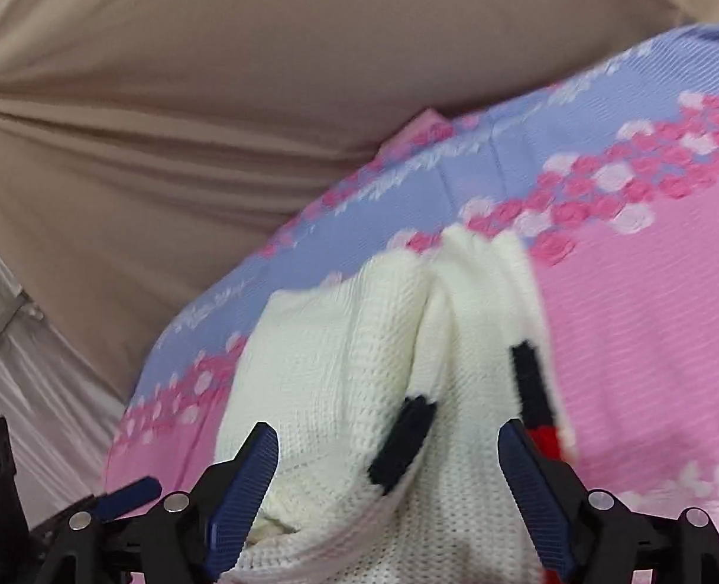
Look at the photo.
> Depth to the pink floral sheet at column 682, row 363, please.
13.3 cm from the camera.
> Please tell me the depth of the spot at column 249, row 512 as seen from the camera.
It's about 8.4 cm away.
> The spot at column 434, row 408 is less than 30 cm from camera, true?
yep
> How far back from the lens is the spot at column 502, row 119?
About 43.1 cm from the camera.
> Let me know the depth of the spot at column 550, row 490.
6.8 cm from the camera.
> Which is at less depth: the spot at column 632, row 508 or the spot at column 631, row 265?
The spot at column 632, row 508 is nearer the lens.
